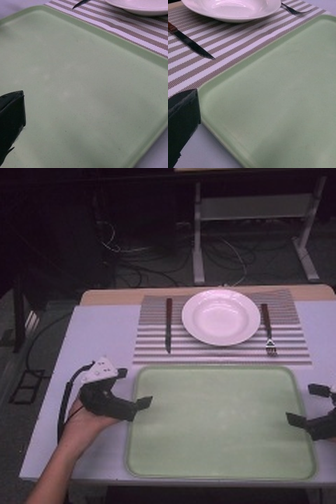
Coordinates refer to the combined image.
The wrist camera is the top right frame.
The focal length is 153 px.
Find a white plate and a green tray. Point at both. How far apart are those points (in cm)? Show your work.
White plate: pixel (232, 8), depth ≈ 35.5 cm
Green tray: pixel (307, 91), depth ≈ 21.4 cm
Gap across the image ≈ 22.9 cm
Depth gap = 35.5 − 21.4 = 14.1 cm
Straight-line distance = √(gap across the image² + depth gap²) = √(22.9² + 14.1²) = 26.9 cm
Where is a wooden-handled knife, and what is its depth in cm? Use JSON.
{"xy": [178, 33], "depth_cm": 27.4}
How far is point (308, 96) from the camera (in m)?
0.207
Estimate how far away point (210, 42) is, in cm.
27.0
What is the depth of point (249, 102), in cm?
19.3
